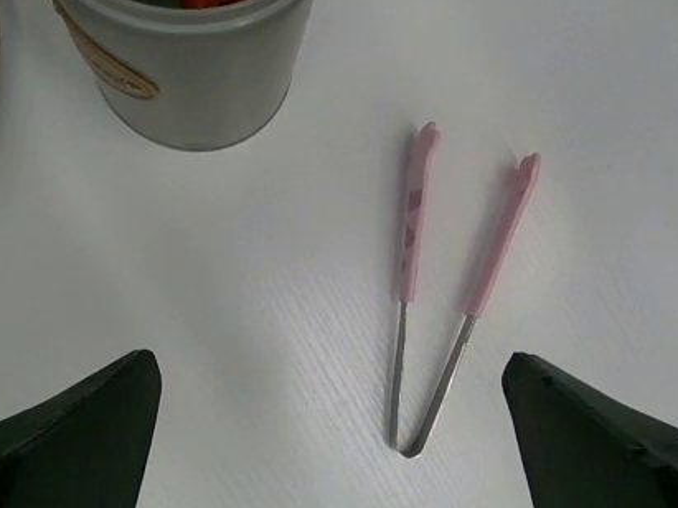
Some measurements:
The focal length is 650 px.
[request] What's the depth of point (555, 429) in this frame in inches? Number only.
[reply] 4.7
[request] Which has the lower depth value, the lunch box @ (203, 53) or point (621, 332)?
[reply] lunch box @ (203, 53)
[request] Find the distance between point (490, 470) and the camera. In inches, please. Number only.
[reply] 14.0
[request] depth of point (329, 274)
In inches, please. Number only.
[reply] 13.8
[request] Point (591, 447) or point (263, 296): which one is nearer the camera?
[reply] point (591, 447)
[request] Estimate depth: point (391, 243). In inches, please. Number only.
[reply] 14.2
[request] So how far is point (391, 243) from the lunch box @ (203, 53) in inches? Number only.
[reply] 6.6
